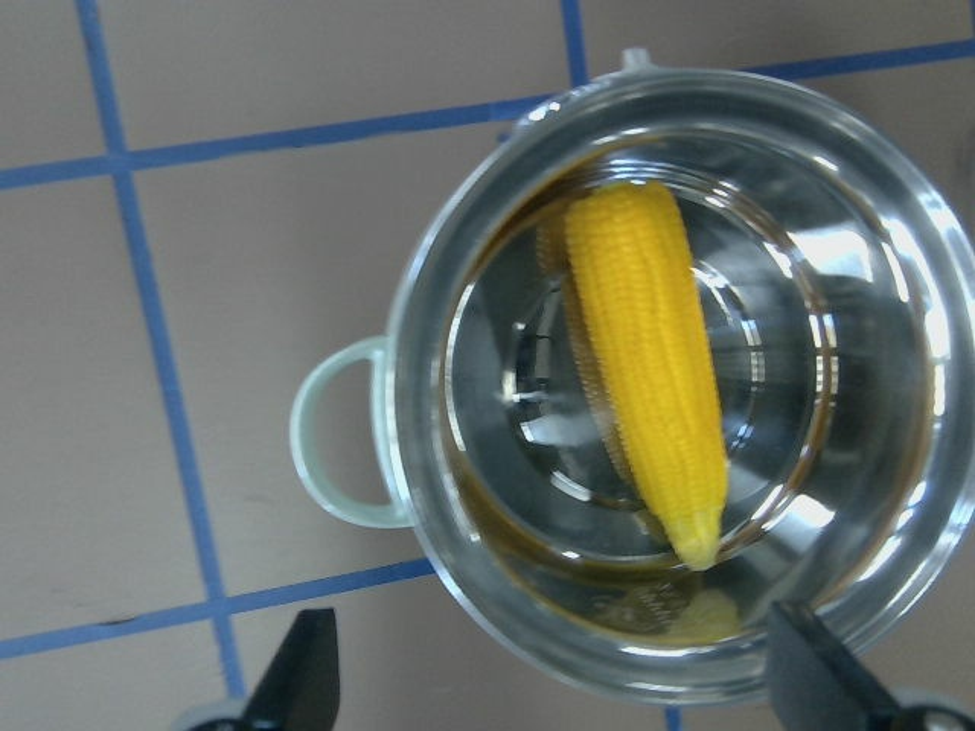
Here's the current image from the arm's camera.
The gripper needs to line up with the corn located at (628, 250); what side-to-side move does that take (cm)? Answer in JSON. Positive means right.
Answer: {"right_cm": 4.5}
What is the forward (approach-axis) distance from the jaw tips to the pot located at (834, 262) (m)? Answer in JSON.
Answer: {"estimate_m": 0.153}
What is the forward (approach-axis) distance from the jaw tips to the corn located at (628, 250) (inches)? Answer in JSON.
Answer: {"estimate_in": 5.7}
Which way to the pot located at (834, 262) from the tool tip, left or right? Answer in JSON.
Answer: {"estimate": "right"}
